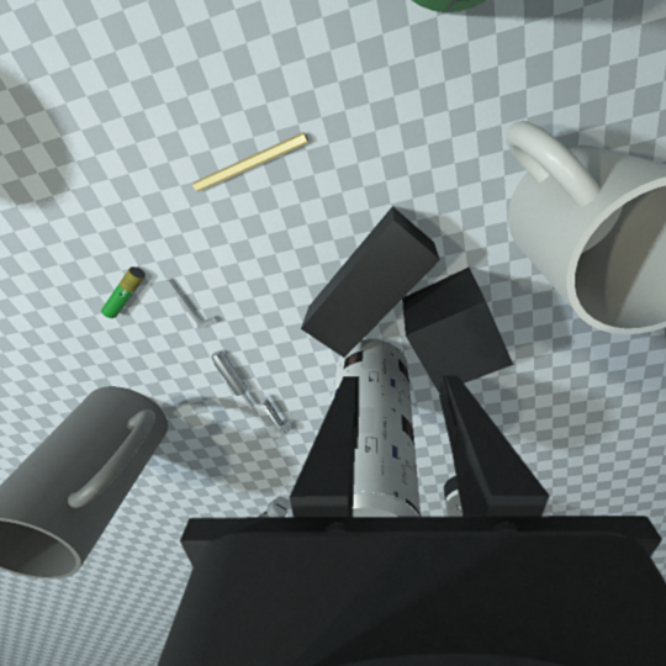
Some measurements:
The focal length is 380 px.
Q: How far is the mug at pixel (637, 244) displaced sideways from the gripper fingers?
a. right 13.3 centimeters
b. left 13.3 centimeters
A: a
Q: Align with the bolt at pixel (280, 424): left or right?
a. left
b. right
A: a
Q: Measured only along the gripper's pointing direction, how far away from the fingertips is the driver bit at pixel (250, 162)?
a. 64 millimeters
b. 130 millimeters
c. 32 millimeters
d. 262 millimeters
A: b
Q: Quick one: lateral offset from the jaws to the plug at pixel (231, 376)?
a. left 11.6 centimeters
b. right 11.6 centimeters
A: a
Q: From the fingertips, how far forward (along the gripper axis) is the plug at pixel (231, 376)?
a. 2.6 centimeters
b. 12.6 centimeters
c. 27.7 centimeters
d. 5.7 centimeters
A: b
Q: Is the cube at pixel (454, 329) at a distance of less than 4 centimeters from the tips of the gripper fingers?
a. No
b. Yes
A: a
